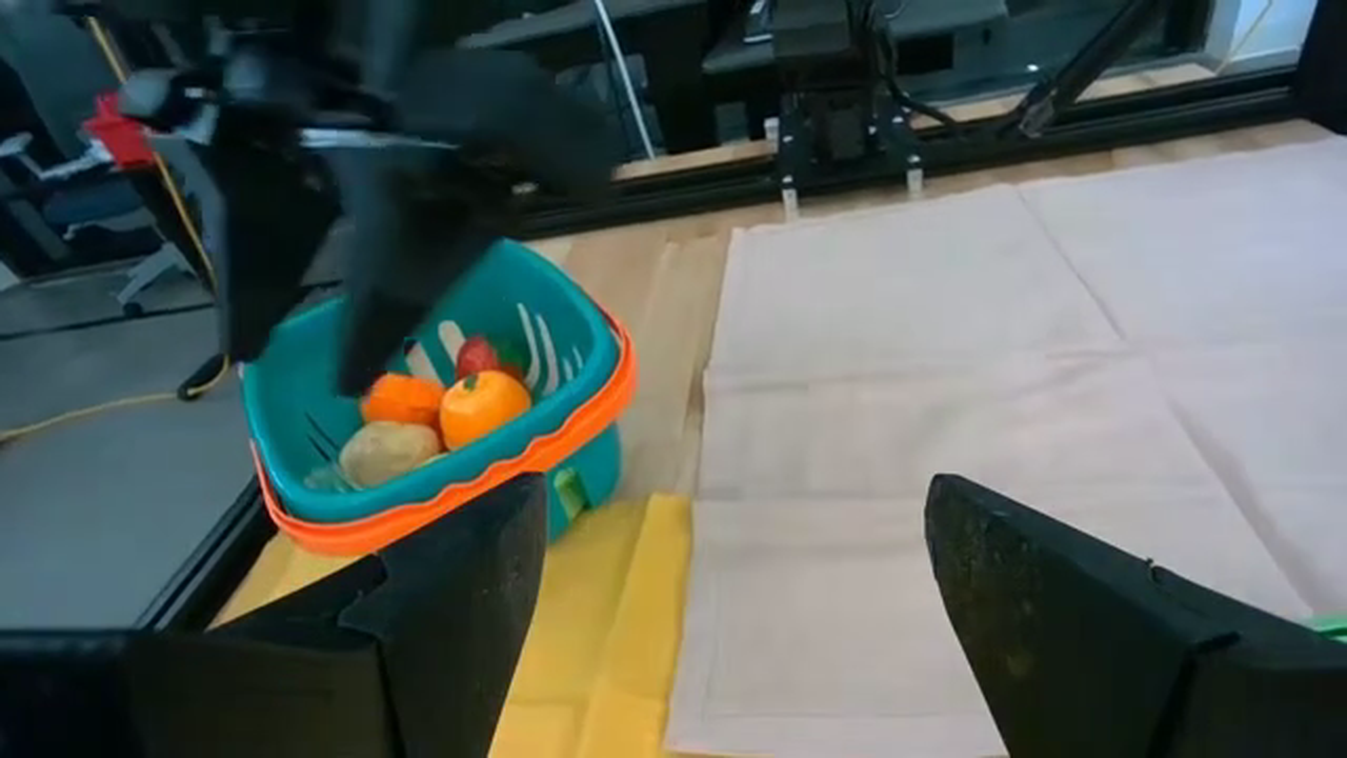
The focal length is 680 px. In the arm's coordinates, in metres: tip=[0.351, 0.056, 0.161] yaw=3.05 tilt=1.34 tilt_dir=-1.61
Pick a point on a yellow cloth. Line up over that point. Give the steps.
Yellow cloth: pixel (586, 706)
Going straight down, the gripper lands: below the picture
Offset right in the picture ≈ -0.085 m
Offset up in the picture ≈ 0.074 m
Picture right, in the arm's axes = (cos(yaw), sin(yaw)) = (cos(3.05), sin(3.05)) = (-0.996, 0.091)
Picture up, in the arm's axes = (-sin(yaw), cos(yaw)) = (-0.091, -0.996)
Move = offset right * picture right + offset up * picture up = -0.085 * (-0.996, 0.091) + 0.074 * (-0.091, -0.996) = (0.078, -0.081) m
Target = tip + move = (0.351, 0.056) + (0.078, -0.081) = (0.429, -0.025) m
Distance to move = sqrt(0.078^2 + (-0.081)^2) = 0.112 m
Lined up before the move (within 0.02 m)? 0.112 >= 0.02, so no
